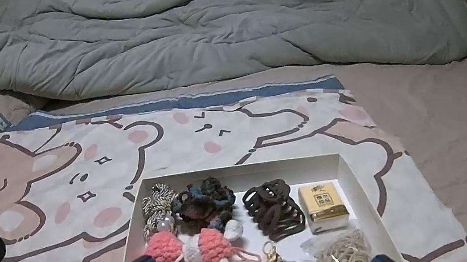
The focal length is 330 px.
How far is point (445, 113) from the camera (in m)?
0.724
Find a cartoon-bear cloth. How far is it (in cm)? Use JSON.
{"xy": [50, 179], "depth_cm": 54.9}
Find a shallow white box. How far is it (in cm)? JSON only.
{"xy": [366, 205], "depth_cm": 43.4}
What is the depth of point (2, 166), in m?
0.575
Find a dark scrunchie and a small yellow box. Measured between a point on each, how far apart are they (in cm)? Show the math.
Dark scrunchie: pixel (203, 207), depth ≈ 43.2 cm
Small yellow box: pixel (324, 207), depth ≈ 44.6 cm
Difference in the image plane ≈ 16.1 cm
Depth difference = 44.6 − 43.2 = 1.4 cm
Total distance = √(difference in the image plane² + depth difference²) = √(16.1² + 1.4²) = 16.2 cm
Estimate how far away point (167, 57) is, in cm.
84.7
